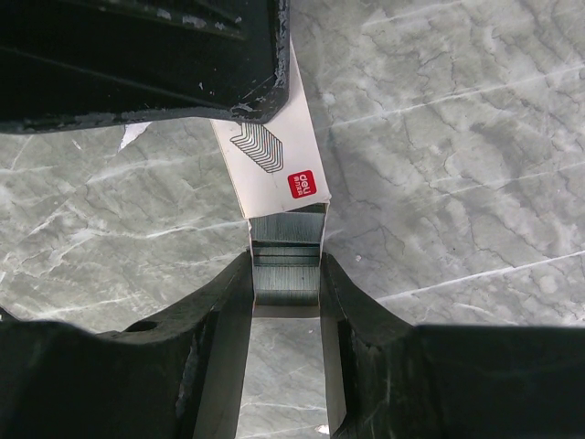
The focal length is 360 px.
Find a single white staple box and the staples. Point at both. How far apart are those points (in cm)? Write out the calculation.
Single white staple box: at (275, 159), depth ≈ 11.6 cm
Staples: at (285, 233), depth ≈ 13.1 cm
Gap across the image ≈ 2.5 cm
Depth gap = 13.1 - 11.6 = 1.5 cm
Distance = √(gap across the image² + depth gap²) = √(2.5² + 1.5²) = 2.9 cm
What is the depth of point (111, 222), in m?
0.15
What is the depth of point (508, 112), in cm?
12.5
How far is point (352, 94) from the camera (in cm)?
12.4
